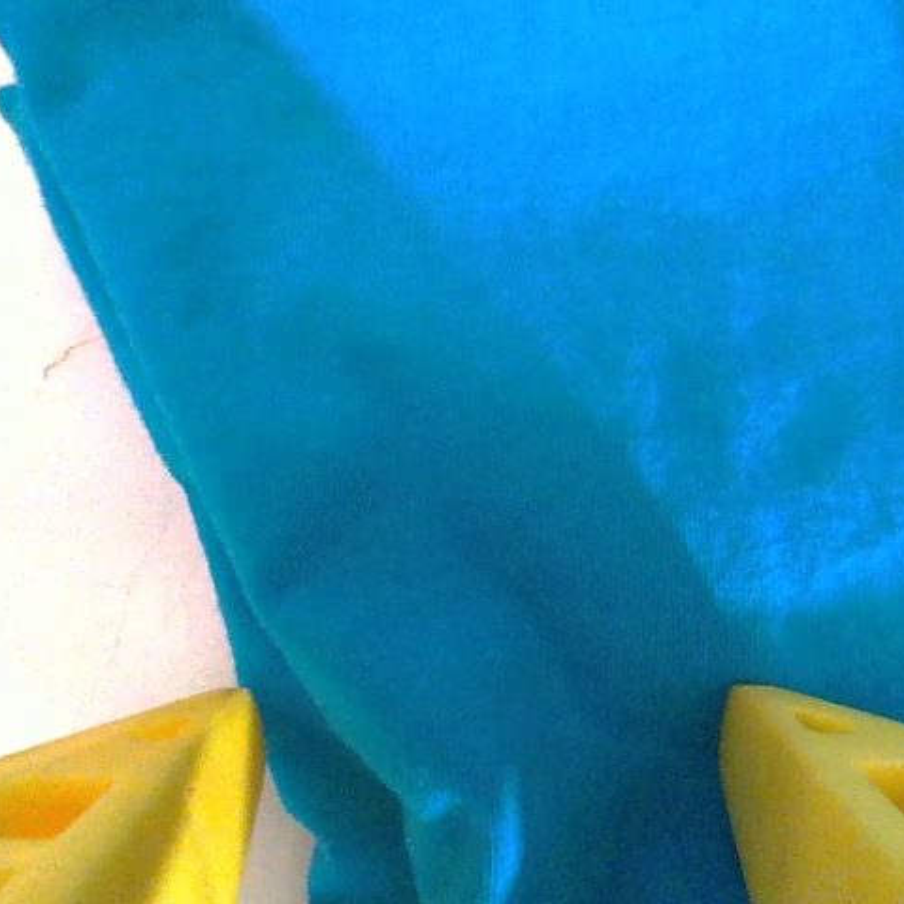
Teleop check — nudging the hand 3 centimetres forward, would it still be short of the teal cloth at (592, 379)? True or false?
False.

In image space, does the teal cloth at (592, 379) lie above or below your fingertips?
Above.

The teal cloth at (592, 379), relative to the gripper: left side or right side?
Right.

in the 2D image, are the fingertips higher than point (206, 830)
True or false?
True.

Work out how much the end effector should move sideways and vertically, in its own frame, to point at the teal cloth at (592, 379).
1.2 centimetres to the right; 4.1 centimetres up.

